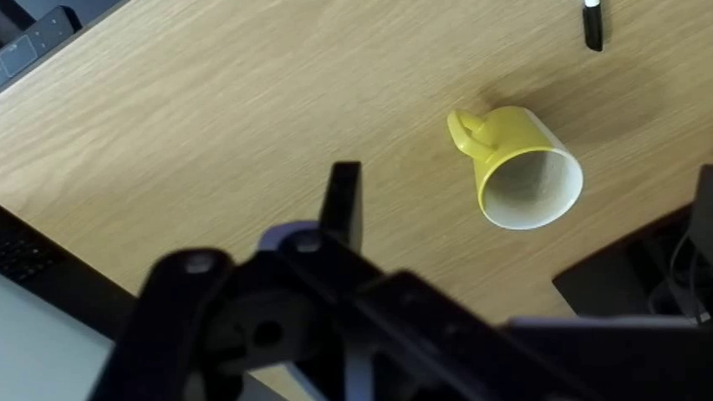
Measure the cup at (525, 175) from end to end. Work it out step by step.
True size: about 12.2 cm
Edges: (498, 108), (545, 225)
Apparent size = sqrt((545 - 498)^2 + (225 - 108)^2) = 126 px
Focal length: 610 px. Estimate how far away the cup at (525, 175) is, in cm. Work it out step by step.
Depth = focal length * true size / apparent size = 610 * 12.2 / 126 = 59.1 cm
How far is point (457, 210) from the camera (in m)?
0.712
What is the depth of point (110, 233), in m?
0.660
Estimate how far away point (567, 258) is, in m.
0.783
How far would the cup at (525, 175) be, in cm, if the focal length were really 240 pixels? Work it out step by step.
Depth = focal length * true size / apparent size = 240 * 12.2 / 126 = 23.2 cm
